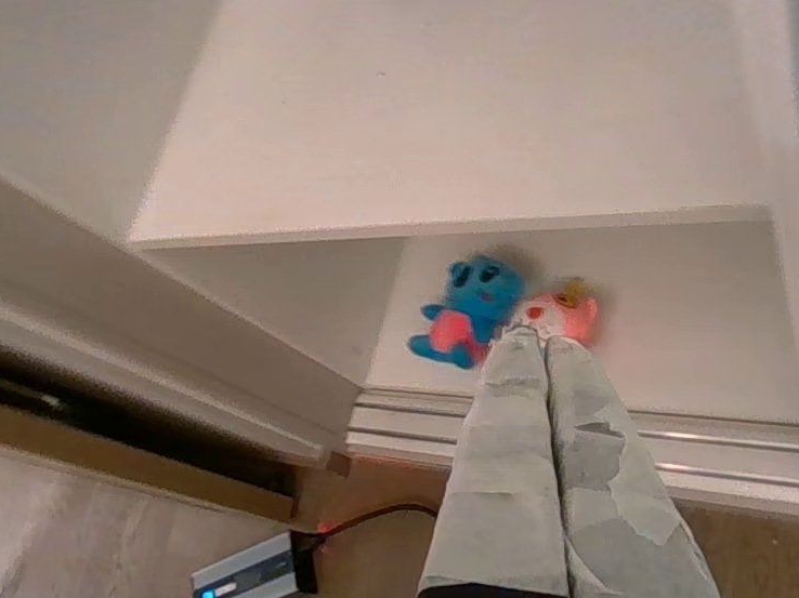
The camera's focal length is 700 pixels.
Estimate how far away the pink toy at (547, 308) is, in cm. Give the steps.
Real span ≈ 10.3 cm
Edge pixels: (520, 306), (597, 312)
Span in the image = √((597 - 520)² + (312 - 306)²) = 77 px
Distance from the camera = focal length · real span / span in the image = 700 · 10.3 / 77 = 93.6 cm
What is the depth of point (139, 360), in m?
0.815
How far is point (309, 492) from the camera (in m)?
1.211
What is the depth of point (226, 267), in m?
0.871
